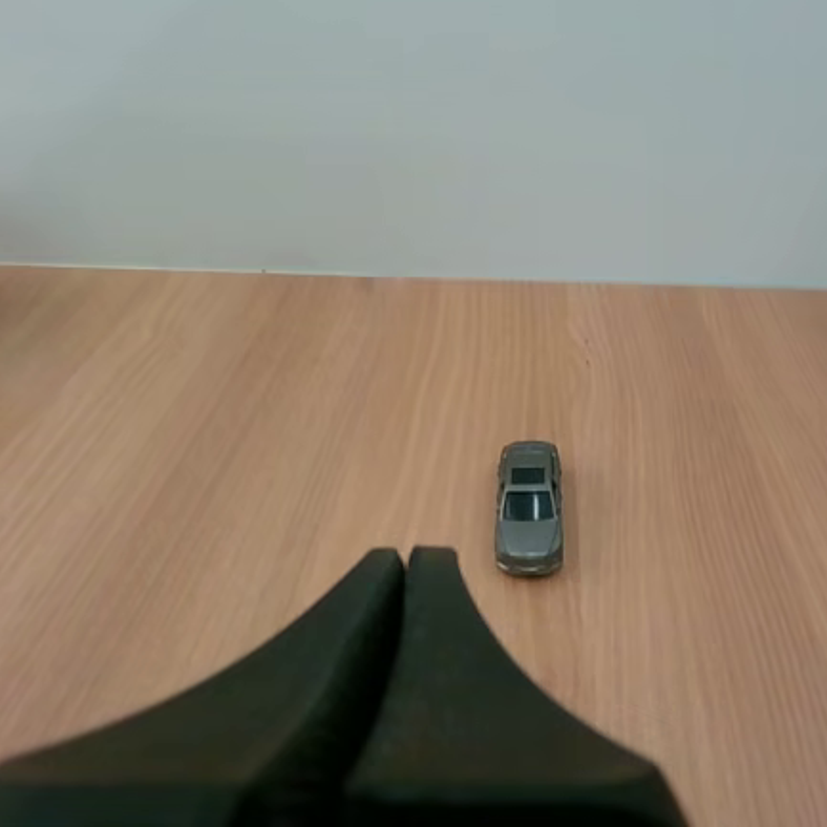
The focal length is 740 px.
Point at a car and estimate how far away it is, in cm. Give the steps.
Pixel: (530, 539)
Endpoints: (497, 508), (560, 508)
Span in the image = 560 - 497 = 63 px
True span ≈ 2.5 cm
Distance from the camera = focal length * true span / span in the image = 740 * 2.5 / 63 = 29.4 cm
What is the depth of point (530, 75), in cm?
41.6
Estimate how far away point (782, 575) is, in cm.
28.5
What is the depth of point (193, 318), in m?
0.444
